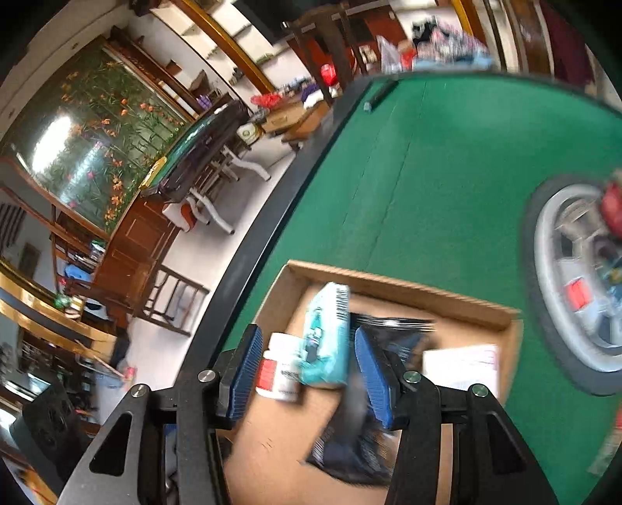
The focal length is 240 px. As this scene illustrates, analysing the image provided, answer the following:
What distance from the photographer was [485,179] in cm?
19.0

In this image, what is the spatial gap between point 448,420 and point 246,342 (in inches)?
3.50

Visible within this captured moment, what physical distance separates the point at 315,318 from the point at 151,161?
9.745ft

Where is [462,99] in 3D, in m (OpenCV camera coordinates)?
(0.254, -0.277, 0.254)

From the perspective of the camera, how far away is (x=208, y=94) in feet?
7.584

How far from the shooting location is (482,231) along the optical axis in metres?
0.174

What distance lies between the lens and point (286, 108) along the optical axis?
1.901m

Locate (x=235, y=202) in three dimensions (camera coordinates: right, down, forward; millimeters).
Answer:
(-647, -592, 2047)

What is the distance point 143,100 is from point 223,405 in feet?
10.805

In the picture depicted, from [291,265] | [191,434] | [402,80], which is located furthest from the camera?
[402,80]

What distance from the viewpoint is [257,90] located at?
2134 millimetres

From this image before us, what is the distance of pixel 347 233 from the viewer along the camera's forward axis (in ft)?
0.838

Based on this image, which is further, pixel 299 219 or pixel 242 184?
pixel 242 184

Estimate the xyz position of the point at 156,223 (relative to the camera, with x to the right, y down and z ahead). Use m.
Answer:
(-1.736, -0.518, 2.320)

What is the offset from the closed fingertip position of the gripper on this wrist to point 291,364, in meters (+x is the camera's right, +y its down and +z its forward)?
(-0.014, 0.044, 0.059)

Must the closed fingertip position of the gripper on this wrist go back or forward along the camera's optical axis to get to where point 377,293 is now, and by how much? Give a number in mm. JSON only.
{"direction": "forward", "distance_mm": 57}

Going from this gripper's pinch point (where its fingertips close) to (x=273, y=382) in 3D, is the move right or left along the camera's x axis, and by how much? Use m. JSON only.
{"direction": "left", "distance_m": 0.029}

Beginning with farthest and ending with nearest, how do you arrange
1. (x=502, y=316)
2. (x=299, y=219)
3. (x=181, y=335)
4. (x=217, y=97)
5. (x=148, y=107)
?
(x=217, y=97)
(x=148, y=107)
(x=181, y=335)
(x=299, y=219)
(x=502, y=316)

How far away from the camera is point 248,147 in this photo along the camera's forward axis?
100.61 inches

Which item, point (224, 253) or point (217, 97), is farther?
point (217, 97)

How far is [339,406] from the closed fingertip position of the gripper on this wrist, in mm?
63

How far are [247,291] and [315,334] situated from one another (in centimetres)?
14.2

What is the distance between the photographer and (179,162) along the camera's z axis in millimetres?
1194

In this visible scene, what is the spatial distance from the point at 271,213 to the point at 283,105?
2135 mm

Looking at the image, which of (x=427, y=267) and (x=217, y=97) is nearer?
(x=427, y=267)

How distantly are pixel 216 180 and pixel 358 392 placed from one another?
9.089 ft

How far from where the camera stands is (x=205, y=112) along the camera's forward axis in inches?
91.21
